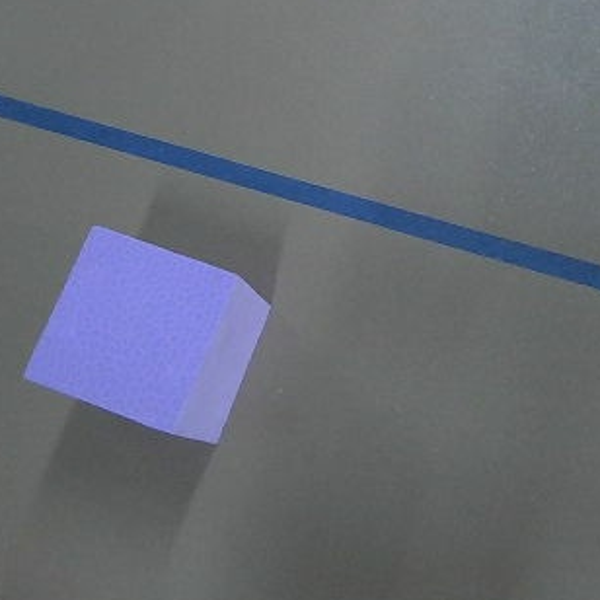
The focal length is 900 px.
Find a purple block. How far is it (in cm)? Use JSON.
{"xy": [150, 334], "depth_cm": 32.6}
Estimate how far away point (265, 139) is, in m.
0.410
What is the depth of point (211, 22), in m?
0.429
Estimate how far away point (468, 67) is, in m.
0.413
